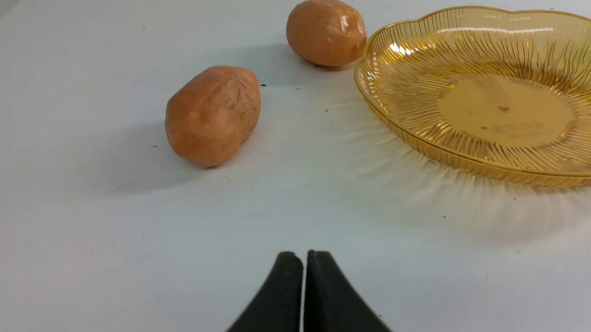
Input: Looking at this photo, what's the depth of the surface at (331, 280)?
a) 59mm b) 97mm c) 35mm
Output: b
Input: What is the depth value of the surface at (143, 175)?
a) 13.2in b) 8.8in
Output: a
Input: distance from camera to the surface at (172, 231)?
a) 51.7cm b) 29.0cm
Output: b
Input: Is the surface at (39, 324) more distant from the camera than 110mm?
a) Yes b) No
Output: a
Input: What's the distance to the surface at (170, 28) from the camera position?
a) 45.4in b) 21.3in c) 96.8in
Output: b
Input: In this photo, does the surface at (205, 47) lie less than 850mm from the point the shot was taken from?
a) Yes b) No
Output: a
